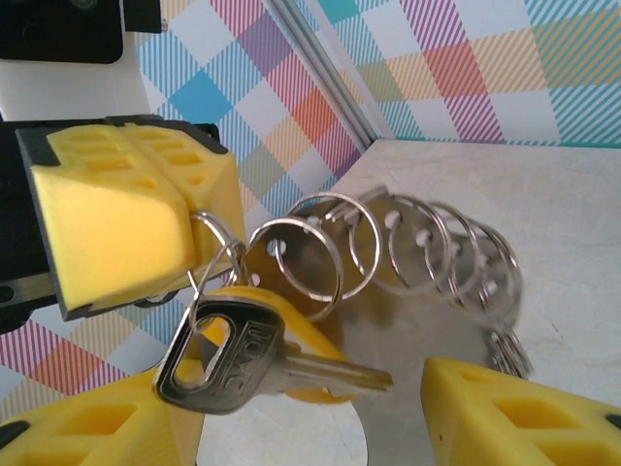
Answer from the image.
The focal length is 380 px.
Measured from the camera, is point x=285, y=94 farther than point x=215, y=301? Yes
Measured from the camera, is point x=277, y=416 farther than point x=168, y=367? Yes
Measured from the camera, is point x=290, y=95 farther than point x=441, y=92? Yes
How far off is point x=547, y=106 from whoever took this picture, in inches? 20.2 inches
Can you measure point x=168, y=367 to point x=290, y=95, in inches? 30.9 inches
